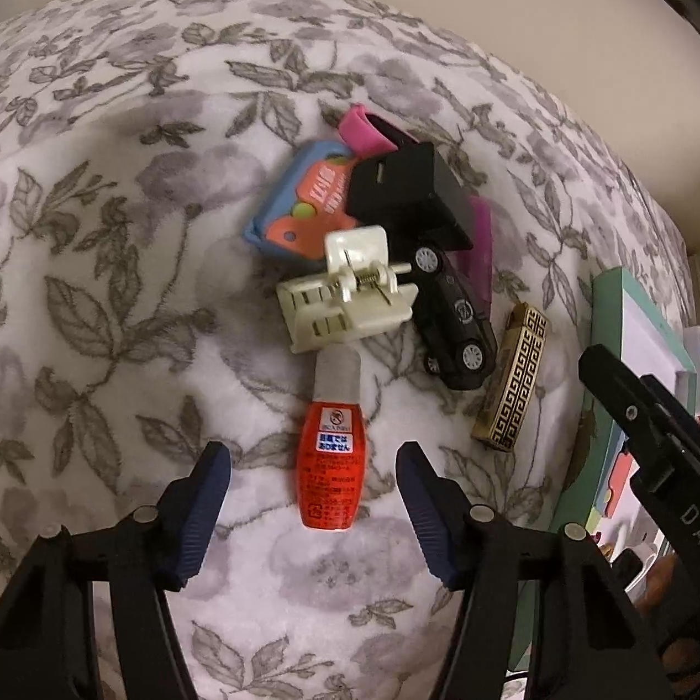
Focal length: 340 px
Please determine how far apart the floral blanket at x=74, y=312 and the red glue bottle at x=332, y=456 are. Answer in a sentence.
The distance is about 13.4 centimeters.

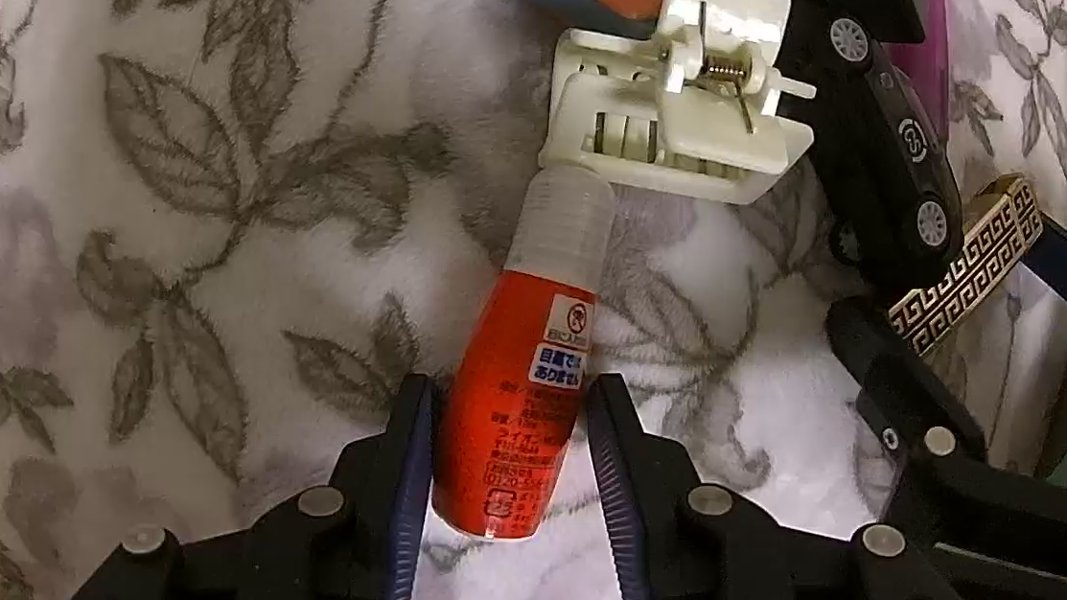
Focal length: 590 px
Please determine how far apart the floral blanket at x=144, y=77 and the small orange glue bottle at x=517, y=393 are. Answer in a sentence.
The distance is about 11.6 centimeters.

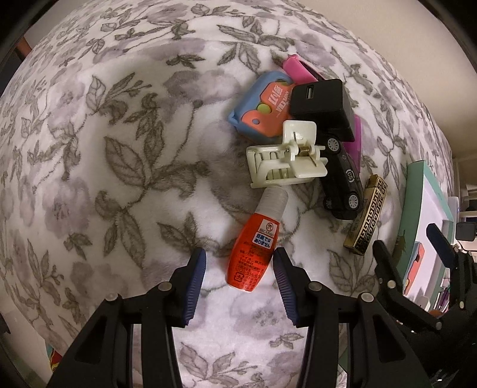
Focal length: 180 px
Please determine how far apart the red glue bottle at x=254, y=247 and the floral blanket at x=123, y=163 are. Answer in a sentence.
The distance is about 11.5 centimeters.

